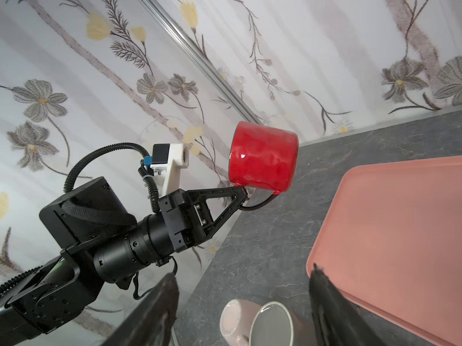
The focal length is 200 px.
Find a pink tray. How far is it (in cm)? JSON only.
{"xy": [414, 249], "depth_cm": 30.0}
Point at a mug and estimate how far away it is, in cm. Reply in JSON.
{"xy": [241, 310], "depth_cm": 33.7}
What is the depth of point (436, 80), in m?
0.42
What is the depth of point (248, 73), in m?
0.71
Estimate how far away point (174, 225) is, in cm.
23.3
